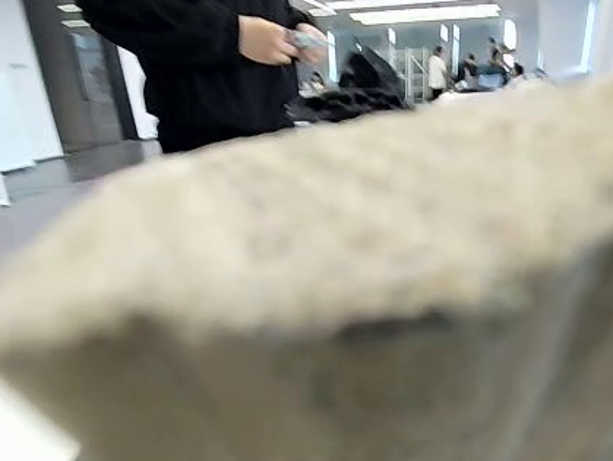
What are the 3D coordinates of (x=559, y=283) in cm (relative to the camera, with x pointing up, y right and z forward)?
(-0.5, 2.4, 3.9)

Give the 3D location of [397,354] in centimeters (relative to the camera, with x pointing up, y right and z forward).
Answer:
(-1.2, 0.9, 4.0)

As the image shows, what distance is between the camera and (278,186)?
0.054 metres

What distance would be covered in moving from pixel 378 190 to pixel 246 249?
0.016 meters

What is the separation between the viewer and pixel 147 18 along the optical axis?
35.95 inches

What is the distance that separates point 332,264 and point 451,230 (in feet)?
0.042

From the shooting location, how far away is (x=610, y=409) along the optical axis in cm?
4.4

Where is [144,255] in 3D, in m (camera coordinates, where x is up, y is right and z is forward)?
(-0.003, -0.017, 0.049)

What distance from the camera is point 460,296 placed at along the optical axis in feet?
0.128

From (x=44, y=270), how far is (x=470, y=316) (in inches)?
1.83

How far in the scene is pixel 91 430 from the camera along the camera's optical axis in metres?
0.049

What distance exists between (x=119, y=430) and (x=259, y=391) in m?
0.017

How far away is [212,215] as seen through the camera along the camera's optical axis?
51 mm

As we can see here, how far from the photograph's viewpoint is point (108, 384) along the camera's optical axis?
0.151 feet

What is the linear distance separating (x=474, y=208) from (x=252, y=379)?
0.094 feet

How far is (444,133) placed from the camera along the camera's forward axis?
0.185 feet

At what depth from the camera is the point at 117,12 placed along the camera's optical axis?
0.919 m
